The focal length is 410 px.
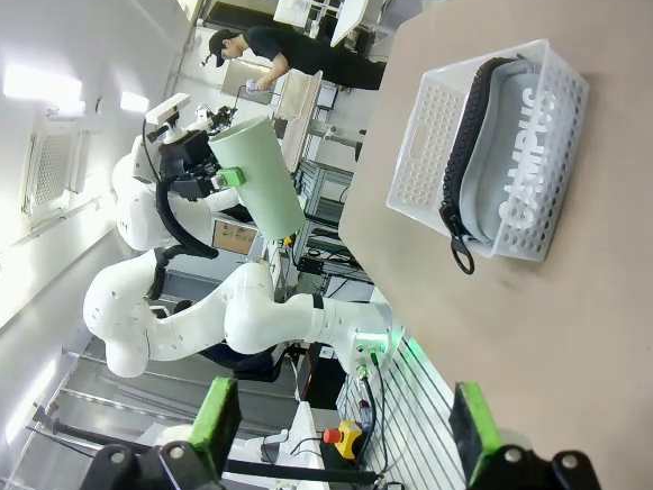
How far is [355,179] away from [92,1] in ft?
8.941

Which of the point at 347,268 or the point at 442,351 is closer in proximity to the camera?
the point at 442,351

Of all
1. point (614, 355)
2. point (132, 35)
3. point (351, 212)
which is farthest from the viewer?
point (132, 35)

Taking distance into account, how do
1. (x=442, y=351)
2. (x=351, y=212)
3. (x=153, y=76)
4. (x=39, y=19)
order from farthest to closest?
(x=153, y=76), (x=39, y=19), (x=351, y=212), (x=442, y=351)

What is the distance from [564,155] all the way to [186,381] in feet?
12.387

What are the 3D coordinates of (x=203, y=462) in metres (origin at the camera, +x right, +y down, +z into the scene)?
(-0.031, 0.055, 0.090)

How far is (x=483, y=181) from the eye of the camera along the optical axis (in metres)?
0.369

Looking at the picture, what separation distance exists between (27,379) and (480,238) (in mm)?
3309

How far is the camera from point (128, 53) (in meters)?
3.195

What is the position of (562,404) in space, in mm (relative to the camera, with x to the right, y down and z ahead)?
(208, 137, 295)

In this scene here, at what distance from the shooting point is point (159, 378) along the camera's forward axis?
11.187 feet

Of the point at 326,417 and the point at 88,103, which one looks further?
the point at 88,103

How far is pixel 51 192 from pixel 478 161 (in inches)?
116.19

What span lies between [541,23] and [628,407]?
449mm

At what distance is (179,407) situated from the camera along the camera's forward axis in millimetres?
3253

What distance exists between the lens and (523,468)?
8.4 cm

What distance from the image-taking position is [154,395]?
10.644 ft

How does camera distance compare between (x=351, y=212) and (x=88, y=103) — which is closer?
(x=351, y=212)

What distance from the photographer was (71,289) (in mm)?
3068

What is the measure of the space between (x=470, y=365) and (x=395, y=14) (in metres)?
3.117

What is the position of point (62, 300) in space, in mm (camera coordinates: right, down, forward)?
(-2244, 452, 2924)

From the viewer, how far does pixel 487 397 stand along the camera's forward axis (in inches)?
15.59

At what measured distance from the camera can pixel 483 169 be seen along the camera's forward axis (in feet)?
1.214
